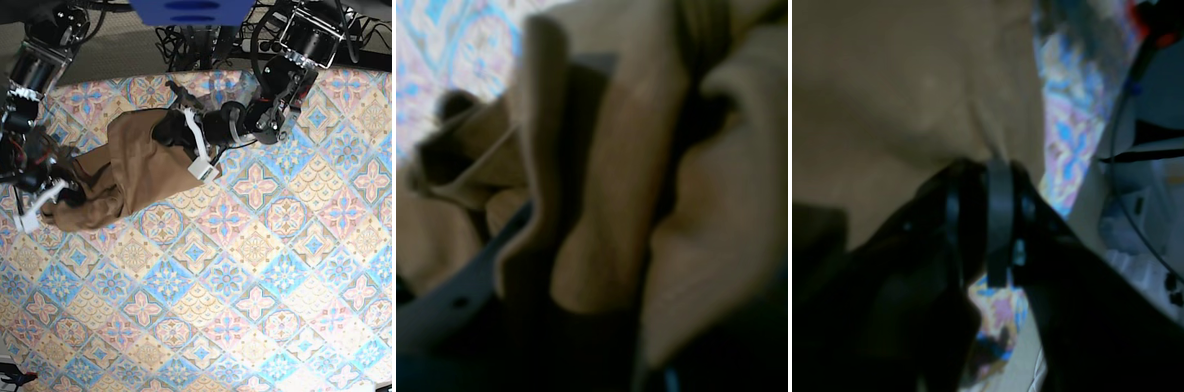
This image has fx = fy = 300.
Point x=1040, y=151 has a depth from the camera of 21.9 centimetres.
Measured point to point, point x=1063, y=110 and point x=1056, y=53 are 4.4 centimetres apart.
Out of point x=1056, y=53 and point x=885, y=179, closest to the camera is point x=885, y=179.
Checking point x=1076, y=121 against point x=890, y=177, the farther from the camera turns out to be point x=1076, y=121.
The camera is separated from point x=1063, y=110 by 23.9 centimetres.
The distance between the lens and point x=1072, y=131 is 24.5 centimetres.
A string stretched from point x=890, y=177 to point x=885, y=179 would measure 0.3 centimetres.
